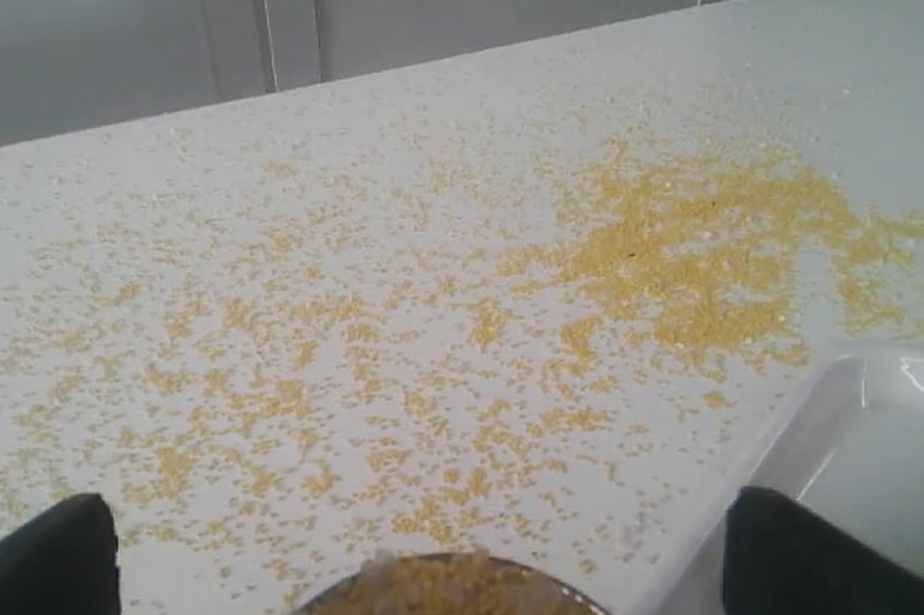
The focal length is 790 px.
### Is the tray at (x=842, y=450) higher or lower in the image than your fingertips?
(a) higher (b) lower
a

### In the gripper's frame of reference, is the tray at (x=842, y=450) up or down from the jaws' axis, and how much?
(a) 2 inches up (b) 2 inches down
b

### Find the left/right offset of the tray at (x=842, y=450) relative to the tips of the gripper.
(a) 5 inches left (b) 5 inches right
b

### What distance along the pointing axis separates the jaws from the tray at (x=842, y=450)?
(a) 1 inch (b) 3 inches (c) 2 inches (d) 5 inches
d

